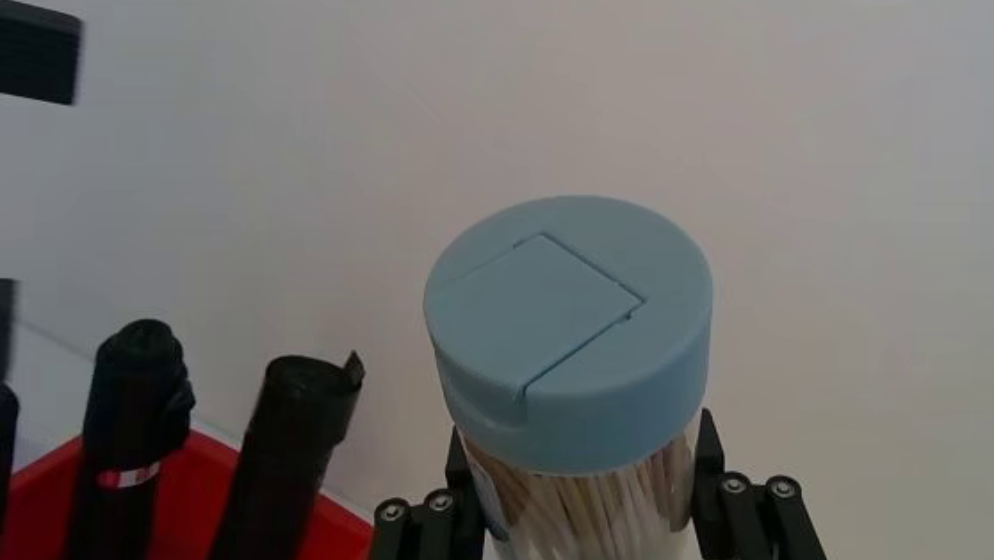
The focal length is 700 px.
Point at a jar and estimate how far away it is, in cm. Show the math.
Pixel: (567, 309)
Opposite edges: (445, 397), (705, 383)
Size in pixels = sqrt((705 - 445)**2 + (397 - 383)**2) = 260 px
True size ~ 4.0 cm
Distance from the camera = focal length * true size / size in pixels = 700 * 4.0 / 260 = 10.8 cm
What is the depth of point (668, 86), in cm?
39.0
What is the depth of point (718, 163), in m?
0.39
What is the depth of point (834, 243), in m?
0.39
